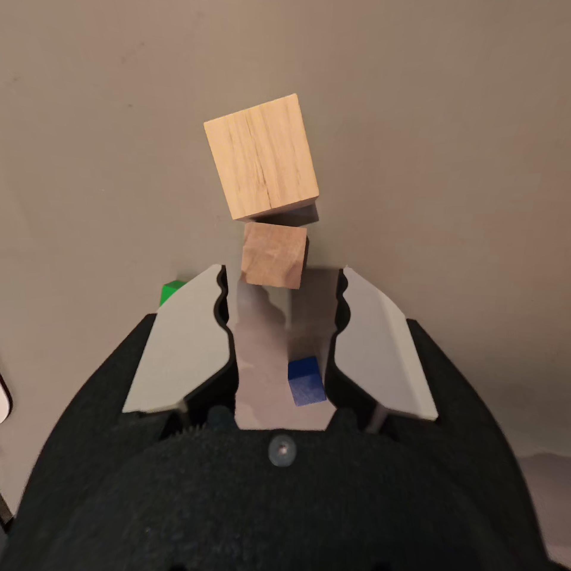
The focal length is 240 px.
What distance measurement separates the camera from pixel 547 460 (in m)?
0.23

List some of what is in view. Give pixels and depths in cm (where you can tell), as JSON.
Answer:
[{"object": "grey counter", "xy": [432, 154], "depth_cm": 17.0}, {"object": "green cube", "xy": [169, 290]}, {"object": "blue cube", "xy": [306, 384], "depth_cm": 18.6}, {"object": "largest cube", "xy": [261, 156], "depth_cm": 12.7}]

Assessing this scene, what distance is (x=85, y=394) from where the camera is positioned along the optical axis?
0.204 ft

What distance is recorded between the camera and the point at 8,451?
0.24 metres

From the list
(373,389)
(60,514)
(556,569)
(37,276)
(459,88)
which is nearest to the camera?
(60,514)

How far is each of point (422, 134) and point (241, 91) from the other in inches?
5.09

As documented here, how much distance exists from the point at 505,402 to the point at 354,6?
32.5cm

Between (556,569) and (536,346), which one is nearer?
(536,346)

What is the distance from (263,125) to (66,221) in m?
0.17

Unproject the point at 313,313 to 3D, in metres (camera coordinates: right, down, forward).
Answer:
(0.024, 0.023, 0.199)

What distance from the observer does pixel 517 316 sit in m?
0.20

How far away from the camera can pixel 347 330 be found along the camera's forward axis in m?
0.08

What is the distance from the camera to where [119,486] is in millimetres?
44

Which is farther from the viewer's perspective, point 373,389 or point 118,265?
point 118,265

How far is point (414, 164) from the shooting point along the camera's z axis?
0.17 metres

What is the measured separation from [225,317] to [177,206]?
4.77 inches

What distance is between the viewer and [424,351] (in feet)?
0.25

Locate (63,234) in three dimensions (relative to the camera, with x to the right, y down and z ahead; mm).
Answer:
(-175, -40, 189)
